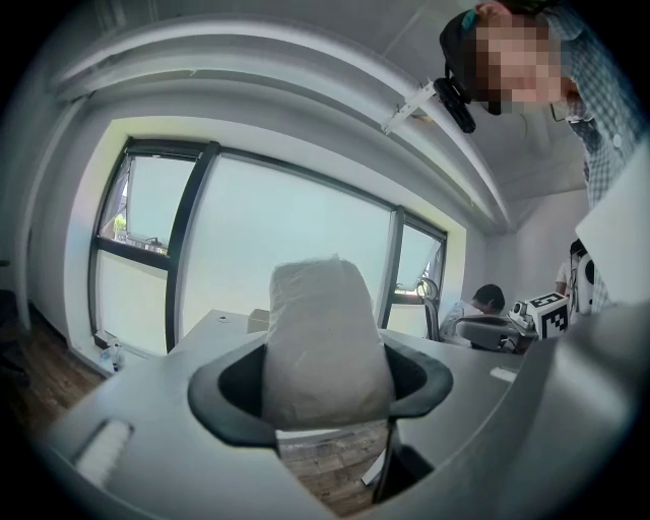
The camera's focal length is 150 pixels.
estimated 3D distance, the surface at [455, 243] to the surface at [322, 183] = 1752mm
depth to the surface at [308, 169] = 1074mm
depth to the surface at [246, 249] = 1008mm
